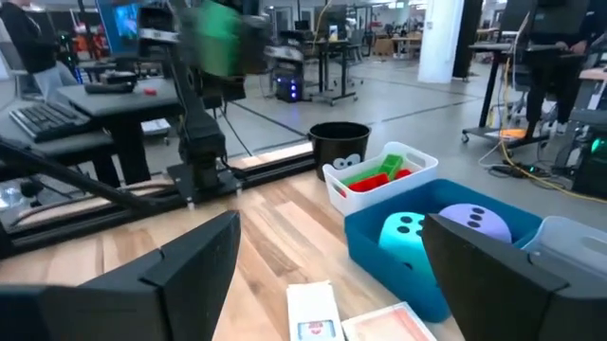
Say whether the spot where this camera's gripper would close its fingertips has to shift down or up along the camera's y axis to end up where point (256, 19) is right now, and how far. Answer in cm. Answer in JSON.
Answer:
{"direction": "up", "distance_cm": 18.2}

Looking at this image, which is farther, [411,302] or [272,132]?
[272,132]

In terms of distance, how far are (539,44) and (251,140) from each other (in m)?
2.995

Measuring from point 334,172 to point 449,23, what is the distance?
6.092 meters

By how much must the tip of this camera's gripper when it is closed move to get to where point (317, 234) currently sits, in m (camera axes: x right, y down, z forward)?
(0.014, 0.095, 0.447)

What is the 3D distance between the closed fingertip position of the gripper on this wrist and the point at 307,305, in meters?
0.319

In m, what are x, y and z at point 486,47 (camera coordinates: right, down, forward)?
(1.811, -1.232, 3.036)

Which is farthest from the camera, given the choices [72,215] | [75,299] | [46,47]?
[46,47]

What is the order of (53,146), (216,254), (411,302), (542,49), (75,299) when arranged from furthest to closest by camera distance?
(542,49) > (53,146) > (411,302) > (216,254) > (75,299)

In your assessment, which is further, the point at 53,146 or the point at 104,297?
the point at 53,146

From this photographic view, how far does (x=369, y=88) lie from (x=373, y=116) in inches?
65.73

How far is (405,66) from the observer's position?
6.668 metres

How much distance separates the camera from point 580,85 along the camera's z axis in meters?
2.564

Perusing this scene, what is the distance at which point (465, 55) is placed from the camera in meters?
5.793

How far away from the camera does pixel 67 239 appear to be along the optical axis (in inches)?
21.76

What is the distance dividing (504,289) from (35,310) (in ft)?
0.276

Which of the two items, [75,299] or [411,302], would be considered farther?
[411,302]

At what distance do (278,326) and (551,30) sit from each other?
10.929 ft

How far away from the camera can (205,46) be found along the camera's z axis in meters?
0.300

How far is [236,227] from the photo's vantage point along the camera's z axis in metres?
0.102

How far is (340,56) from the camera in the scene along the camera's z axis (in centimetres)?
565.9

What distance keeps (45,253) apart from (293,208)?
0.441 meters

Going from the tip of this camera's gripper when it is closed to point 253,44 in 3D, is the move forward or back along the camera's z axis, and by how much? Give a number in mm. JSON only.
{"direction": "forward", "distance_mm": 218}

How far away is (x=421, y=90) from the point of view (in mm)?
5774

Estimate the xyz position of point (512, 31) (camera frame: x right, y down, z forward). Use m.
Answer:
(1.913, -1.284, 2.797)

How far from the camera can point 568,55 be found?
2663mm

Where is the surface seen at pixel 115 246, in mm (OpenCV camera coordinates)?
(-330, 132, 535)
